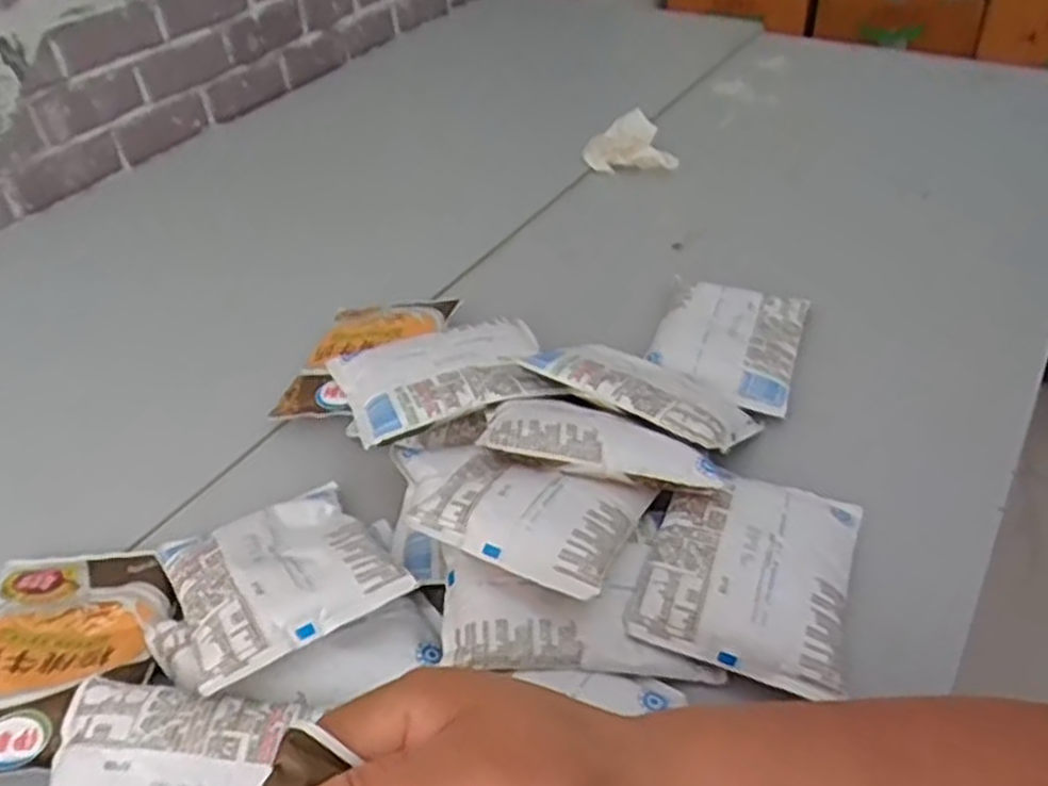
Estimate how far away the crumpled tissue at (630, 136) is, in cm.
79.5
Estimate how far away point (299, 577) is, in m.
0.408
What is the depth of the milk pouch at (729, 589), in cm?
41.9
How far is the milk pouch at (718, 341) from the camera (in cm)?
56.5
